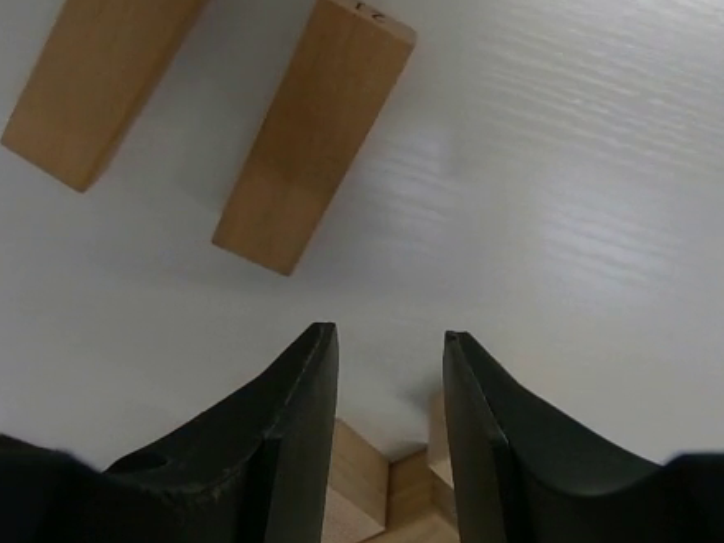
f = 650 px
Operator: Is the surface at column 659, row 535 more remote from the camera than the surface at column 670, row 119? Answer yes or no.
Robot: no
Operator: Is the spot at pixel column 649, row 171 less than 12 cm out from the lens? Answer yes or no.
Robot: no
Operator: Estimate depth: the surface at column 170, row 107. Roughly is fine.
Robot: approximately 17 cm
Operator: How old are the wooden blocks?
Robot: The photo can't show how old the wooden blocks are.
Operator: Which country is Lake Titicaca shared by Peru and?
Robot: Lake Titicaca is shared by Peru and Bolivia.
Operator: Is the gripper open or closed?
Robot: It's open.
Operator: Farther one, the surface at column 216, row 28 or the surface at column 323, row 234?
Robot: the surface at column 323, row 234
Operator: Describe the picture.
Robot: A dark two-fingered gripper is seen above a pale, slightly shiny surface with several wooden blocks on it.
